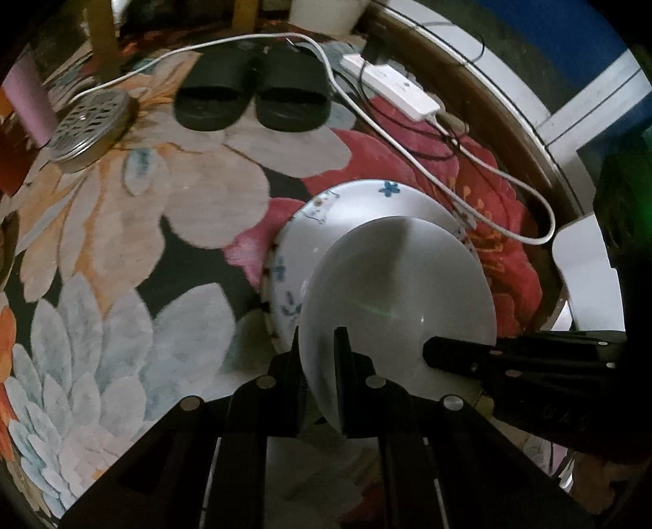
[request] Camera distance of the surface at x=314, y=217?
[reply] The distance between the lens and the surface at x=314, y=217 is 189 millimetres.
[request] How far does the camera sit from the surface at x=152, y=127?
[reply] The range from the camera to the surface at x=152, y=127 is 217 millimetres.
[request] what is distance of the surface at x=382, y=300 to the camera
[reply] The surface at x=382, y=300 lies at roughly 139 millimetres from the camera.
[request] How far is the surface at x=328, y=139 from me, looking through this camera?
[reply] Along the camera's viewing axis, the surface at x=328, y=139 is 273 millimetres out.
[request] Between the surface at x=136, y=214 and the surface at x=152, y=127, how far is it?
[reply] The direct distance between the surface at x=152, y=127 and the surface at x=136, y=214 works out to 128 millimetres.
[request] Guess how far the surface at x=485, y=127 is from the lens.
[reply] The depth at the surface at x=485, y=127 is 373 millimetres.
